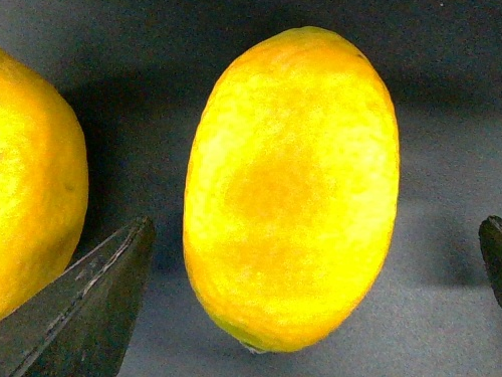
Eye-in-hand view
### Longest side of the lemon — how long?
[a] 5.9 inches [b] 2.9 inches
b

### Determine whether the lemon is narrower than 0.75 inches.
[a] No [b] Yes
a

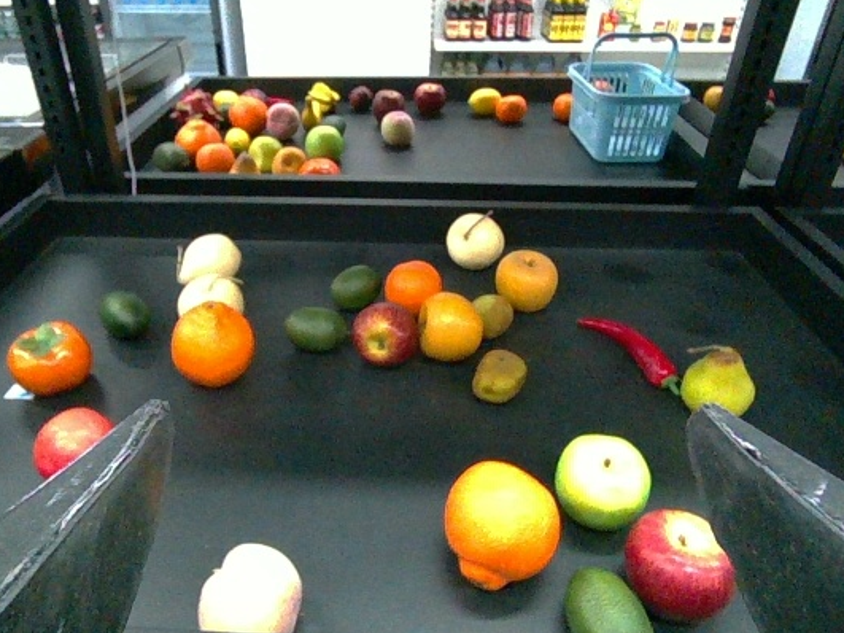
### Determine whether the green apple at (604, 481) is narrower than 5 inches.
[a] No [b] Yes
b

